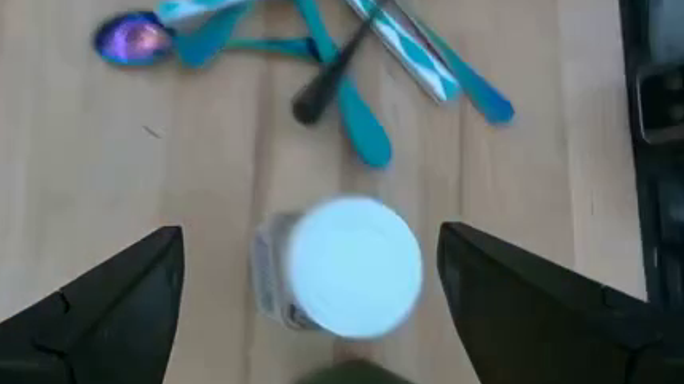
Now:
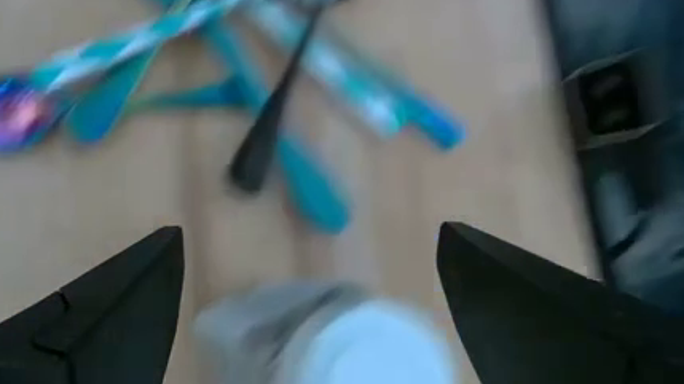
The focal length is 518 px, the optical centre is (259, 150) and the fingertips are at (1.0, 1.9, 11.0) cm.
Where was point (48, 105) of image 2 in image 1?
[164, 37]
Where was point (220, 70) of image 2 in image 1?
[305, 27]
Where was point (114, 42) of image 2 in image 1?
out of view
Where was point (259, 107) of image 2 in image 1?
[329, 61]
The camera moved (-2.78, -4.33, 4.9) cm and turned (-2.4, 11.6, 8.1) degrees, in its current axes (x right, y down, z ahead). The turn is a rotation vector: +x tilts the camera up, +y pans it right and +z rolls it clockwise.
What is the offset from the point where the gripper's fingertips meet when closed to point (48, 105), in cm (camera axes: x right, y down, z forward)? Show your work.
In image 1: (164, 37)
Lens distortion: small
Corrected for the turn = (164, 37) rotated by (2.4, -11.6, -8.1) degrees = (30, 29)
Parallax in y = 29 - 105 = -76 px
Pixels from centre = 29 - 150 = -121 px
Depth = (focal length * move down - pixels from centre * move ahead) / parallax = (518 * (-4.33) - (-121) * 4.9) / (-76) = (-2242.94 - (-592.9)) / (-76) = -1650.04 / (-76) = 21.7 cm
Right of the camera = (x - centre x) * depth / focal length = (48 - 259) * 21.7 / 518 = -8.8 cm
Down from the camera = (y - centre y) * depth / focal length = (105 - 150) * 21.7 / 518 = -1.9 cm
From the fingertips = (right, down, depth) - fingertips = (-8.8, -1.9, 21.7) - (1.0, 1.9, 11.0) = (-9.8, -3.8, 10.7) cm
Between the fingers? no
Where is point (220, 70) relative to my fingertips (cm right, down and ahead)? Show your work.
In image 1: (305, 27)
Lens distortion: small
Corrected for the turn = (305, 27) rotated by (2.4, -11.6, -8.1) degrees = (180, 5)
Parallax in y = 5 - 70 = -65 px
Pixels from centre = 5 - 150 = -145 px
Depth = (focal length * move down - pixels from centre * move ahead) / parallax = (518 * (-4.33) - (-145) * 4.9) / (-65) = (-2242.94 - (-710.5)) / (-65) = -1532.44 / (-65) = 23.6 cm
Right of the camera = (x - centre x) * depth / focal length = (220 - 259) * 23.6 / 518 = -1.8 cm
Down from the camera = (y - centre y) * depth / focal length = (70 - 150) * 23.6 / 518 = -3.6 cm
From the fingertips = (right, down, depth) - fingertips = (-1.8, -3.6, 23.6) - (1.0, 1.9, 11.0) = (-2.8, -5.5, 12.6) cm
Between the fingers? no
